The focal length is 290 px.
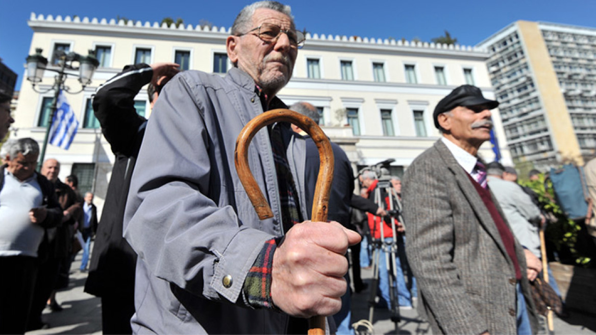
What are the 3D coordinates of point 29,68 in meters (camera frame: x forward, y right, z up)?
(6.50, -6.06, 2.23)

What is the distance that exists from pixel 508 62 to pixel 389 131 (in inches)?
2963

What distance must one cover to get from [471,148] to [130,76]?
2524 millimetres

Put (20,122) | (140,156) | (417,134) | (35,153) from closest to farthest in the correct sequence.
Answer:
(140,156), (35,153), (20,122), (417,134)

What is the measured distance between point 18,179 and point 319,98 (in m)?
21.3

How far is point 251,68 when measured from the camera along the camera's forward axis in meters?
1.38

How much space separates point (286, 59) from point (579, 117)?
9728cm

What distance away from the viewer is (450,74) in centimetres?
2550

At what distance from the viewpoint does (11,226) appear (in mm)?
2633

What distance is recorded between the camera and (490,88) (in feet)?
82.0

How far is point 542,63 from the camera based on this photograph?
7000 centimetres

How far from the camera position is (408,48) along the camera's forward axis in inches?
995

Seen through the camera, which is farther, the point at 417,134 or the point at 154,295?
the point at 417,134

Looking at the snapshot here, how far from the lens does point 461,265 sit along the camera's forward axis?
173 cm

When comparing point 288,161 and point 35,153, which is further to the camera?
point 35,153

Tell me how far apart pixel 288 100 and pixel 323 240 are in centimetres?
2207

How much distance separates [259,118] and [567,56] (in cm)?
10595

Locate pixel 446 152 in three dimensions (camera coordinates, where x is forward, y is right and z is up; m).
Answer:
(2.03, 1.05, 0.11)

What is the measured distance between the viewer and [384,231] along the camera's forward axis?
507 cm

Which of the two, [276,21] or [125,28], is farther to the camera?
[125,28]

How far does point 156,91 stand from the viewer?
2189 millimetres

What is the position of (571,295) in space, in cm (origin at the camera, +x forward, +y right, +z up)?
(424, 403, -189)

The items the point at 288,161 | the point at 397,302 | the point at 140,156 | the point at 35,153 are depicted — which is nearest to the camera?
the point at 140,156
